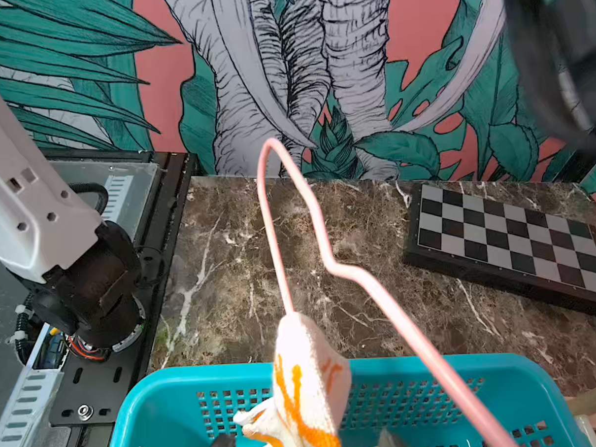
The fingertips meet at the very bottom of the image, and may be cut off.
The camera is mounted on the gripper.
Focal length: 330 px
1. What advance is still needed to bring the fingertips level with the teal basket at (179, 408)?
The axial distance from the jaws to the teal basket is 12.7 cm.
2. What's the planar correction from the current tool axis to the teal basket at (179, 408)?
Aligning the claw with the teal basket at (179, 408) in the gripper frame takes 10.5 cm to the left and 14.0 cm down.
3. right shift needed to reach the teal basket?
nope
